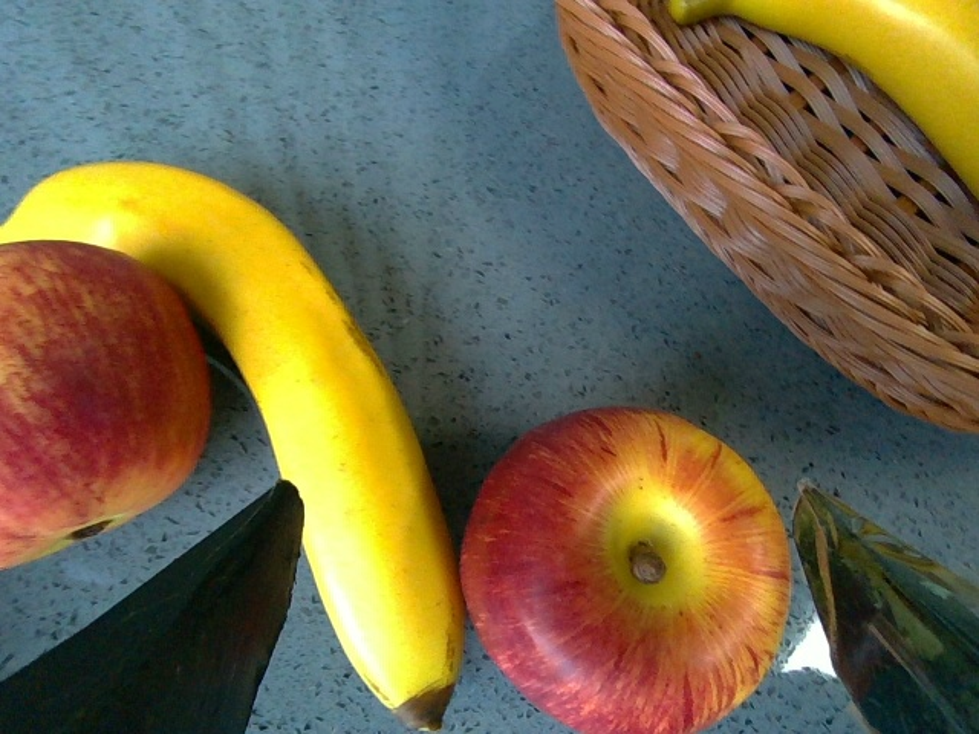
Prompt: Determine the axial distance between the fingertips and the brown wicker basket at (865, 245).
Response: Around 3.0 inches to go.

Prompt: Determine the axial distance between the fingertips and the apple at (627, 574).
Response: Around 0.4 inches to go.

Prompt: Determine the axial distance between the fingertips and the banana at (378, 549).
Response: Around 1.1 inches to go.

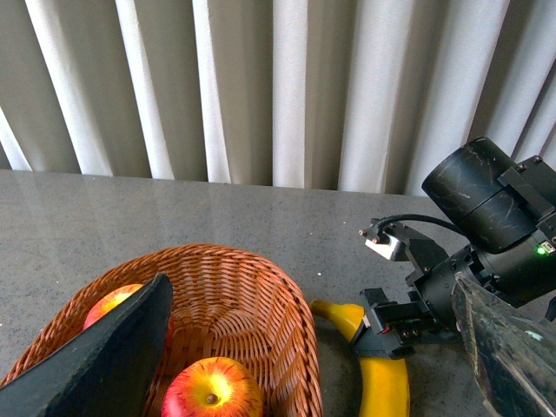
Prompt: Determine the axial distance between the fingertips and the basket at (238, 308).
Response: Around 8.2 inches to go.

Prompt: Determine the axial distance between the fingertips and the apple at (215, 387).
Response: Around 2.9 inches to go.

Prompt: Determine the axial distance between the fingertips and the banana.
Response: Around 3.6 inches to go.

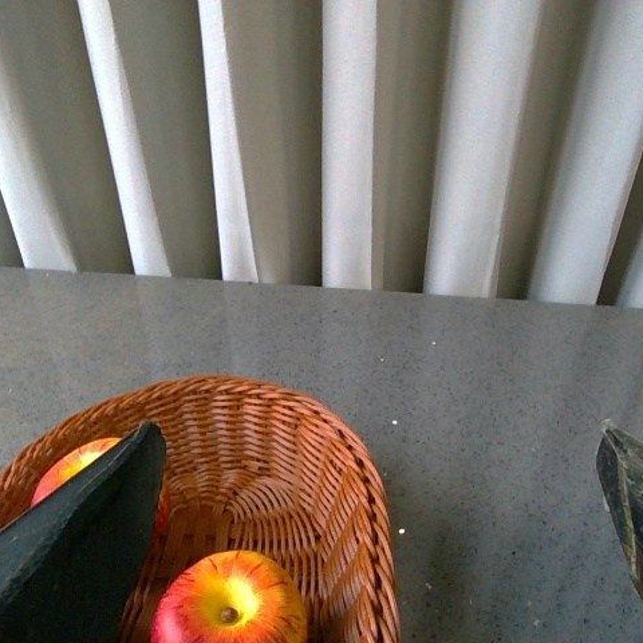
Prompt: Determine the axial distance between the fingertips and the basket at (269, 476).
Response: Around 8.2 inches to go.

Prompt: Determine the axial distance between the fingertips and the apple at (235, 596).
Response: Around 2.9 inches to go.

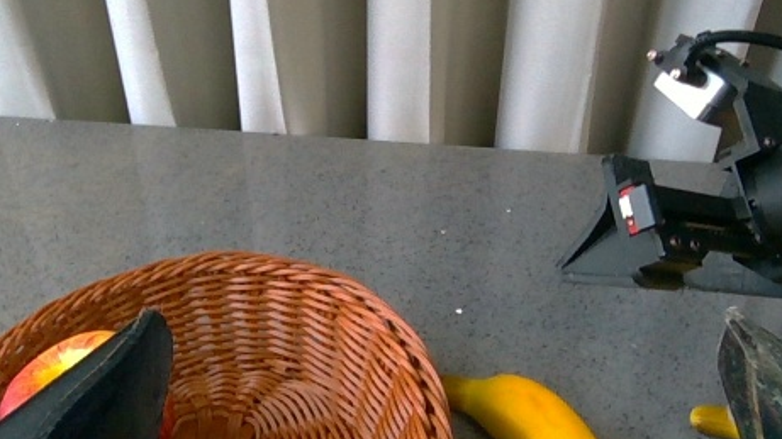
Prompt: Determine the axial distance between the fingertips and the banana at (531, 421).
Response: Around 6.5 inches to go.

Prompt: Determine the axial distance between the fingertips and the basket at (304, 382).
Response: Around 8.1 inches to go.

